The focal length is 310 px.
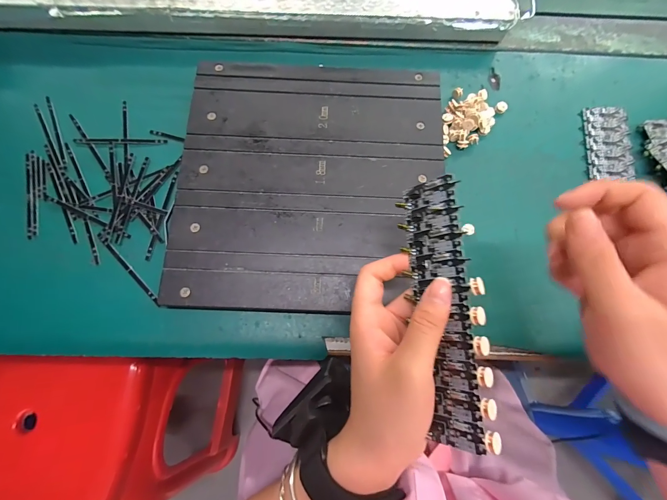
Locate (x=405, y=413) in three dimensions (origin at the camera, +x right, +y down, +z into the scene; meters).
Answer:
(0.037, 0.085, 0.160)

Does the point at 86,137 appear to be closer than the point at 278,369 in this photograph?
Yes

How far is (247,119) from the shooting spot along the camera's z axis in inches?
11.03

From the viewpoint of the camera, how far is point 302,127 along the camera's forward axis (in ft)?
0.918

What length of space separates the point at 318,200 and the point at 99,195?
0.632 ft

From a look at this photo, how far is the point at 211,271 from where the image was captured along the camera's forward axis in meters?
0.245

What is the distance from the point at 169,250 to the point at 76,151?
0.465 ft

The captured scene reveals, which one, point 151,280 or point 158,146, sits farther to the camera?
point 158,146

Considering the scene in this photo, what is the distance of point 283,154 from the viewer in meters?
0.272

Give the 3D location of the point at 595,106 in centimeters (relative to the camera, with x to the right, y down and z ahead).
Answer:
(26.0, -14.3, 30.8)

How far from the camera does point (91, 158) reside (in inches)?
11.06

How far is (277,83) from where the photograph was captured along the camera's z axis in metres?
0.292

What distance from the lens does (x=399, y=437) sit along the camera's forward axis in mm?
162

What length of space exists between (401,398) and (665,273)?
14.4 cm

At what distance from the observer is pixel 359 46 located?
0.317 metres

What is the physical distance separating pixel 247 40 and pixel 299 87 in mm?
87

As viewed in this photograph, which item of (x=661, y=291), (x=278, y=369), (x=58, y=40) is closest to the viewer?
(x=661, y=291)

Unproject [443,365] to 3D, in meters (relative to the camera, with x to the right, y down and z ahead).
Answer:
(0.065, 0.068, 0.182)

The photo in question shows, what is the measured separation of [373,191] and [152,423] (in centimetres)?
51.9

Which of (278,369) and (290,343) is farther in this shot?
(278,369)

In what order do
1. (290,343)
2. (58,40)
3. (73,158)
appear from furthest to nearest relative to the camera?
1. (58,40)
2. (73,158)
3. (290,343)

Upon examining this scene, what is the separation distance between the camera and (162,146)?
0.943 ft

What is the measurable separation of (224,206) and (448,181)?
175mm
